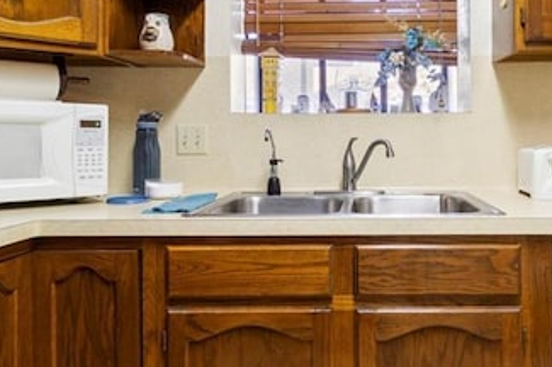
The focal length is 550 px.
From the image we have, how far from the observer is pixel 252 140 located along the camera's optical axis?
2013mm

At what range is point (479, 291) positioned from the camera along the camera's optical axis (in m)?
1.29

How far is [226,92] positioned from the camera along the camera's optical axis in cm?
202

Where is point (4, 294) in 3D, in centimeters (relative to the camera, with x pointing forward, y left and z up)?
(133, 59, -24)

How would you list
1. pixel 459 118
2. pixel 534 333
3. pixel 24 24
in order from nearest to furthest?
pixel 534 333 → pixel 24 24 → pixel 459 118

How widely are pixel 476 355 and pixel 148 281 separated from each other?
82 cm

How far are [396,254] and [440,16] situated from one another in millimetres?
1052

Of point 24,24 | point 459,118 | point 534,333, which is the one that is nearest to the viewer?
point 534,333

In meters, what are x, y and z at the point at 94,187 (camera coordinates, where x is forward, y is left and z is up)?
(1.68, 0.51, -0.01)

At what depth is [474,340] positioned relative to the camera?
1.31 m

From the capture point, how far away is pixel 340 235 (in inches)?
53.0

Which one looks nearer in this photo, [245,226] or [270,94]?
[245,226]

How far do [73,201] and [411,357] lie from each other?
1090mm

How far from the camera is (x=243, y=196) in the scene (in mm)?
1894

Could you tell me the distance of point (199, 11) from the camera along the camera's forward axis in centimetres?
200

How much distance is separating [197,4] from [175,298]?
1.10m

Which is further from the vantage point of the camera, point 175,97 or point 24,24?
point 175,97

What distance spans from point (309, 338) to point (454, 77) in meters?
1.14

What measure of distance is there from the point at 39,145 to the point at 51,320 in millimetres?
492

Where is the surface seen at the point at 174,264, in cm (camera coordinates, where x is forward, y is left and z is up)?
(140, 24, -19)

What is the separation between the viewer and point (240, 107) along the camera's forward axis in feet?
6.80

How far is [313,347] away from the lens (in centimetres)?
137

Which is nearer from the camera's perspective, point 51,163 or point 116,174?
point 51,163
